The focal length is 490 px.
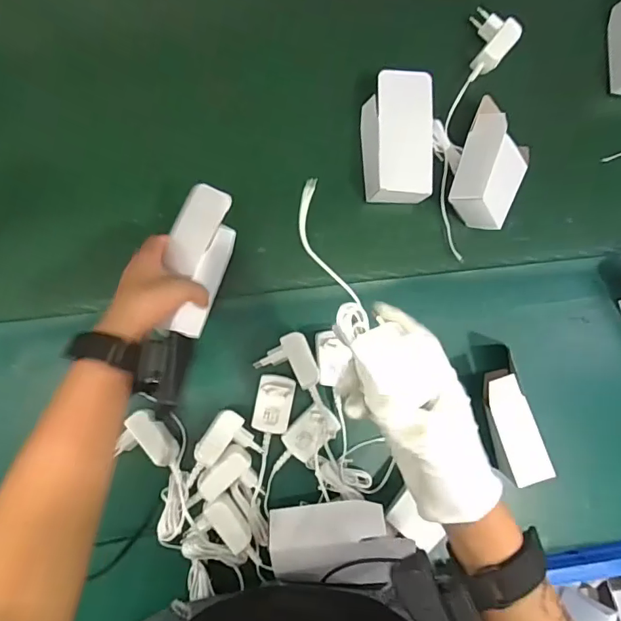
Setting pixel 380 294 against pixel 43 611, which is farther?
pixel 380 294

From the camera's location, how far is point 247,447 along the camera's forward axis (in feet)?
1.710

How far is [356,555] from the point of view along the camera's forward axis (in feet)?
1.547

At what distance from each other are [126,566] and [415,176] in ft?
1.801

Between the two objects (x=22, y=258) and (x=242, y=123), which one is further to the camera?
(x=242, y=123)

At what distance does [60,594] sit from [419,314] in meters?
0.441

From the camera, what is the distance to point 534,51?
0.649m

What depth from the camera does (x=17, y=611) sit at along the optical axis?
0.907 feet

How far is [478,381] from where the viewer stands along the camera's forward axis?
23.09 inches

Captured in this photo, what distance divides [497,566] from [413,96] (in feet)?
1.568

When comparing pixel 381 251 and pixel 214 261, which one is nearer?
pixel 214 261

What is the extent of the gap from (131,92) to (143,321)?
0.305 m

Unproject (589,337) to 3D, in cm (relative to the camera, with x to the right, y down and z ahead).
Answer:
(35.4, 3.4, 62.2)

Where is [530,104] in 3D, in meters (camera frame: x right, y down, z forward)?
(0.296, -0.277, 0.657)

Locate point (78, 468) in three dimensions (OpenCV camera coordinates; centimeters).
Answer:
(-15.6, 10.6, 32.9)

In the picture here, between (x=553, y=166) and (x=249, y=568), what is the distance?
2.027ft

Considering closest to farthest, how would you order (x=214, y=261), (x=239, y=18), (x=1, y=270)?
(x=214, y=261)
(x=1, y=270)
(x=239, y=18)

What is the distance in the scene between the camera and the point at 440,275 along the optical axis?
58.7 centimetres

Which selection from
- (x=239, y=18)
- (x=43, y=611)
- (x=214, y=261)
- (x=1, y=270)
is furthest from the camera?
(x=239, y=18)

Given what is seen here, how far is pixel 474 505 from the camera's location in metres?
0.307

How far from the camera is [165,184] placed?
570mm

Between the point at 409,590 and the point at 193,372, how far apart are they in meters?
0.313

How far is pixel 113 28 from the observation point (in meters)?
0.542
